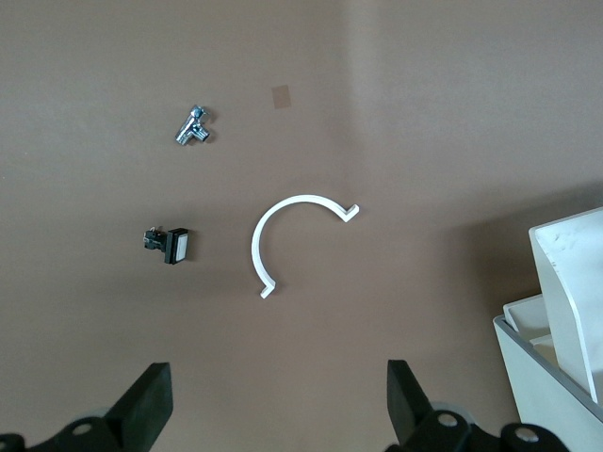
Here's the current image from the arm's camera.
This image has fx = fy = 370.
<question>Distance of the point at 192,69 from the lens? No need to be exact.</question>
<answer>About 0.51 m</answer>
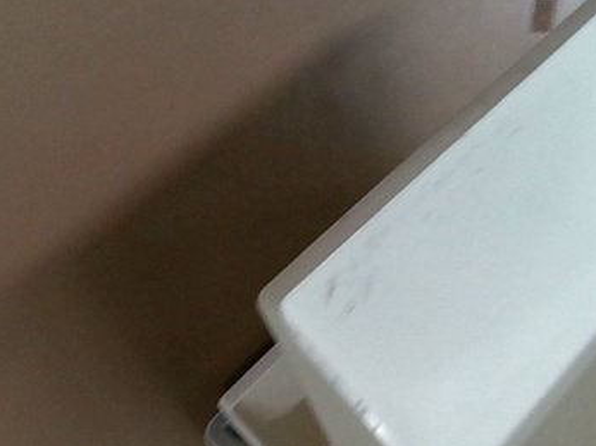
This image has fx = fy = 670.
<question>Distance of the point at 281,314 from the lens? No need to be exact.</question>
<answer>About 0.23 m</answer>
